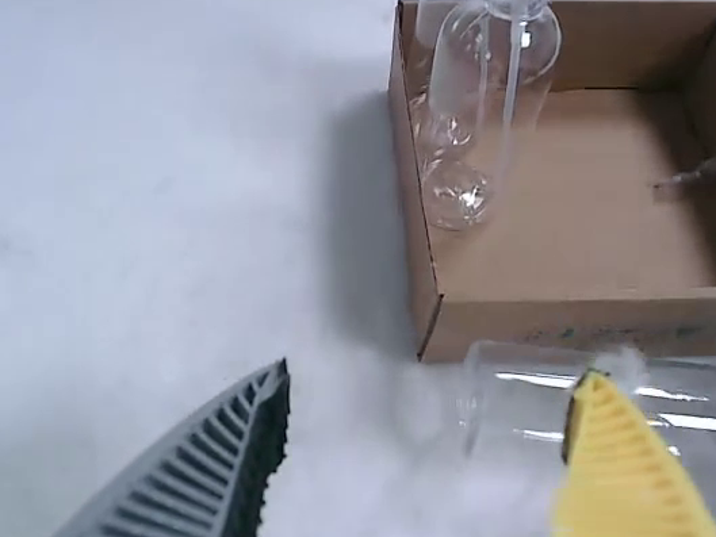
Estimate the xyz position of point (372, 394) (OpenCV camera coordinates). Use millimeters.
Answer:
(5, 46, 226)

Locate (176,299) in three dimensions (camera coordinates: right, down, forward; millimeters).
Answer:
(-71, 12, 238)

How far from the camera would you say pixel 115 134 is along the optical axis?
274 mm

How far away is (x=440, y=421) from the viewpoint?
22.3 cm

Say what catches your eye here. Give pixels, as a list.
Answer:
- clear bottle (525,410)

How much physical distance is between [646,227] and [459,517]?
146 millimetres

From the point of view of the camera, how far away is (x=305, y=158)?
0.273 m

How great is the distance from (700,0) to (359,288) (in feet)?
0.658

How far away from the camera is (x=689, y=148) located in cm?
29.1

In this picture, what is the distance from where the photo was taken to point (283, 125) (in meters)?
0.282

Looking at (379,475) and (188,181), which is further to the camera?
(188,181)

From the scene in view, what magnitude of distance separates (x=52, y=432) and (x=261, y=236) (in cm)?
10.6

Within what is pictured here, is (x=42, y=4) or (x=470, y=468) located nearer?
(x=470, y=468)

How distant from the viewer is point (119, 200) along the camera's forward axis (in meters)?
0.258

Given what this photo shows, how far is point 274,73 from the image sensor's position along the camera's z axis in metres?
0.297

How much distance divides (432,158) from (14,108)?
195 millimetres

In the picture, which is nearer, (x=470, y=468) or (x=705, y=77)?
(x=470, y=468)

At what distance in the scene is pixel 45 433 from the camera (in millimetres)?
213
